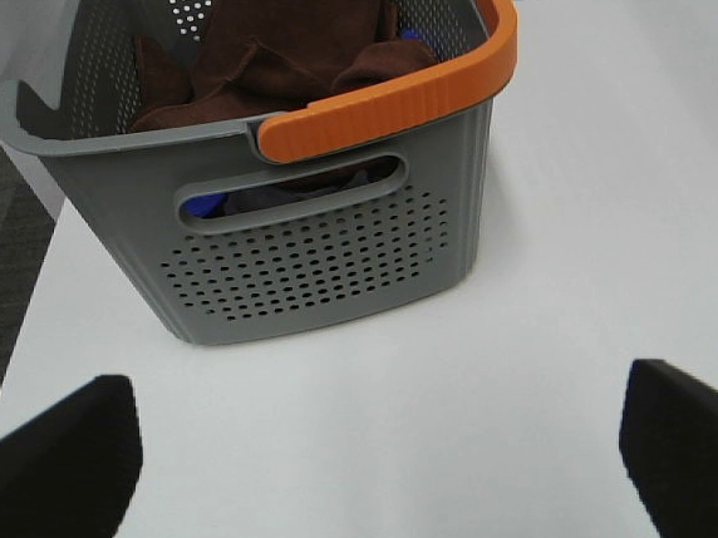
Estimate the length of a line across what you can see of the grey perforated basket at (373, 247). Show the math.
Actual size ~ 29.2 cm
Edge pixels: (48, 78), (460, 279)
Size in the image = sqrt((460 - 48)**2 + (279 - 78)**2) = 458 px
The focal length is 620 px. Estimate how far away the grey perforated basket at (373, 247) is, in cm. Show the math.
Distance = focal length * actual size / size in the image = 620 * 29.2 / 458 = 39.5 cm
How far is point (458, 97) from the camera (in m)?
0.297
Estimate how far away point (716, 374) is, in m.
0.384
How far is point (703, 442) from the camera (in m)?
0.095
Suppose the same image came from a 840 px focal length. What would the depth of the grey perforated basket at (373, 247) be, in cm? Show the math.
Distance = focal length * actual size / size in the image = 840 * 29.2 / 458 = 53.6 cm
